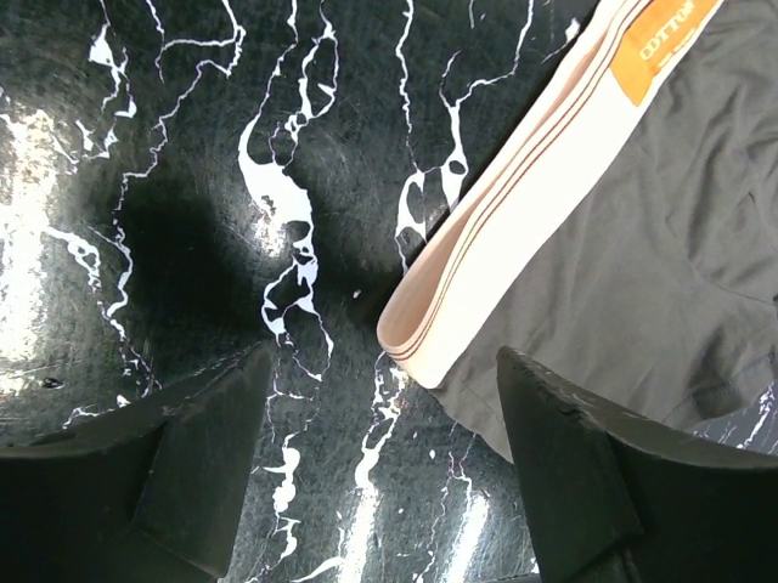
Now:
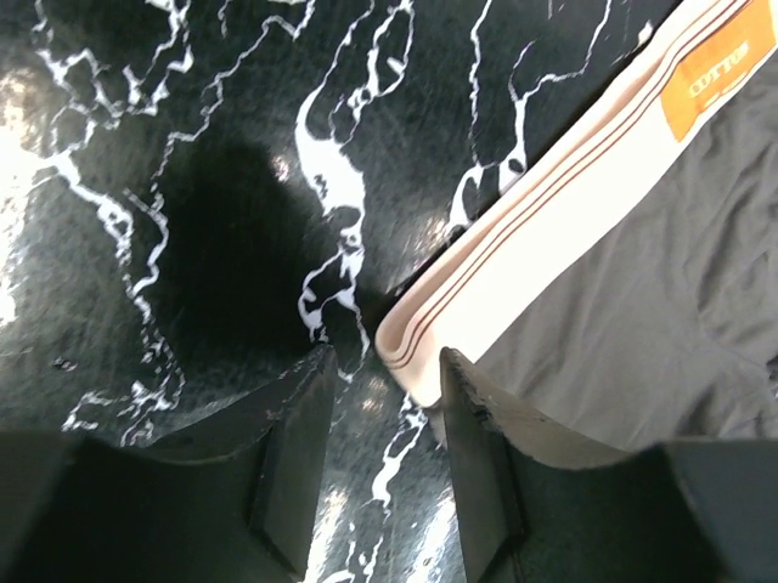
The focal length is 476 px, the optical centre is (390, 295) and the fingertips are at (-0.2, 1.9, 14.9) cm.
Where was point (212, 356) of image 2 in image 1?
[186, 367]
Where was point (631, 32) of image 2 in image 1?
[558, 30]
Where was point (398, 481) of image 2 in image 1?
[378, 470]
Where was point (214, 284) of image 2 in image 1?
[180, 302]
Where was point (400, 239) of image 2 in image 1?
[351, 246]
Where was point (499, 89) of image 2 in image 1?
[430, 99]
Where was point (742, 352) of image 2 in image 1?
[745, 291]
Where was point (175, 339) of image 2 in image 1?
[150, 354]
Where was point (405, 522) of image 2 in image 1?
[391, 508]
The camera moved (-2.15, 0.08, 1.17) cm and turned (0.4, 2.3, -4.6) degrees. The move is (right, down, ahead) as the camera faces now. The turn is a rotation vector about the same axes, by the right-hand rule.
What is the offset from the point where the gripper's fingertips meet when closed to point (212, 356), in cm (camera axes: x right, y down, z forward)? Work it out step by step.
Match in image 1: (186, 367)
Lens distortion: small
Without the rotation = (186, 367) rotated by (-0.4, -2.3, 4.6) degrees = (157, 354)
Disparity in x = 157 - 212 = -55 px
Pixels from centre = 157 - 390 = -233 px
Depth = (focal length * move right - pixels from centre * move ahead) / disparity = (476 * (-2.15) - (-233) * 1.17) / (-55) = (-1023.4 - (-272.61)) / (-55) = -750.79 / (-55) = 13.7 cm
Right of the camera = (x - centre x) * depth / focal length = (212 - 390) * 13.7 / 476 = -5.1 cm
Down from the camera = (y - centre y) * depth / focal length = (356 - 295) * 13.7 / 476 = 1.8 cm
From the fingertips = (right, down, depth) - fingertips = (-5.1, 1.8, 13.7) - (-0.2, 1.9, 14.9) = (-4.9, -0.1, -1.2) cm
Between the fingers? maybe
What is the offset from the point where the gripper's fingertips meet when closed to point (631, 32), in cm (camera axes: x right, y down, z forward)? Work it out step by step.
Match in image 1: (558, 30)
Lens distortion: small
Without the rotation = (558, 30) rotated by (-0.4, -2.3, 4.6) degrees = (556, 51)
Disparity in x = 556 - 631 = -75 px
Pixels from centre = 556 - 390 = 166 px
Depth = (focal length * move right - pixels from centre * move ahead) / disparity = (476 * (-2.15) - 166 * 1.17) / (-75) = (-1023.4 - 194.22) / (-75) = -1217.62 / (-75) = 16.2 cm
Right of the camera: about 8.4 cm
Down from the camera: about -9.2 cm
From the fingertips = (right, down, depth) - fingertips = (8.4, -9.2, 16.2) - (-0.2, 1.9, 14.9) = (8.6, -11.1, 1.3) cm
Between the fingers? no
